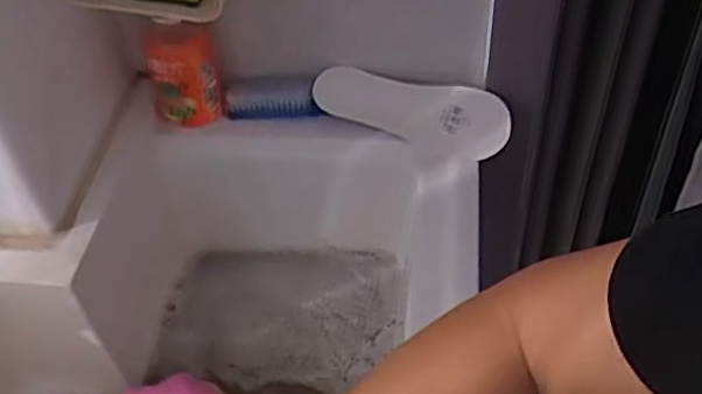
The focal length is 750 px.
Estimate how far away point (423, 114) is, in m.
0.765
